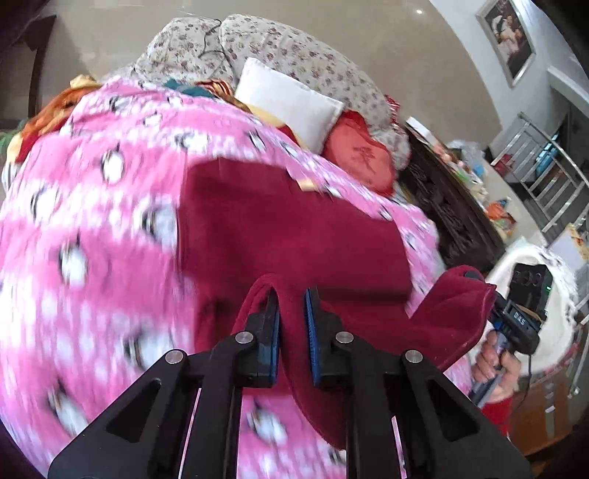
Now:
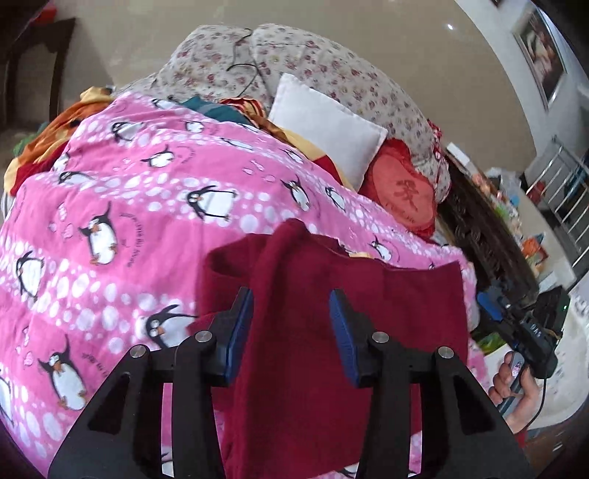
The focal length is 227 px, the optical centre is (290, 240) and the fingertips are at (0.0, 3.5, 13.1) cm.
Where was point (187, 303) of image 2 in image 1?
[175, 195]
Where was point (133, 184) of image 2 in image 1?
[133, 134]
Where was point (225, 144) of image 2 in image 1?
[200, 110]
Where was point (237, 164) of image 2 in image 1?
[210, 121]
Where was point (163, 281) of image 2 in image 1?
[158, 184]
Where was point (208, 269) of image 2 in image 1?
[191, 176]
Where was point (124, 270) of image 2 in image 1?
[129, 182]
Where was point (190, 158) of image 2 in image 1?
[174, 117]
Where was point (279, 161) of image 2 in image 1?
[243, 121]
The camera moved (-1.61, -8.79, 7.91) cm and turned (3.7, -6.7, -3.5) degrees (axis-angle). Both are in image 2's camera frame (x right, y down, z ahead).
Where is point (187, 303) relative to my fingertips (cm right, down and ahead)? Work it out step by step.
In image 1: (175, 195)
Lens distortion: too large to triangulate
Depth ≈ 16.6 cm
Right of the camera ≈ -8.3 cm
Down from the camera ≈ 5.1 cm
Offset = (right, down, depth) - fingertips = (-8.3, 5.1, 16.6) - (0.0, 3.5, 13.1) = (-8.3, 1.6, 3.5) cm
Between the fingers? no
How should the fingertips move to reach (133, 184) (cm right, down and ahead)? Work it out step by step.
In image 1: (133, 134)
Lens distortion: too large to triangulate
Depth ≈ 19.5 cm
Right of the camera ≈ -16.8 cm
Down from the camera ≈ -6.0 cm
Offset = (right, down, depth) - fingertips = (-16.8, -6.0, 19.5) - (0.0, 3.5, 13.1) = (-16.8, -9.5, 6.4) cm
Between the fingers? no
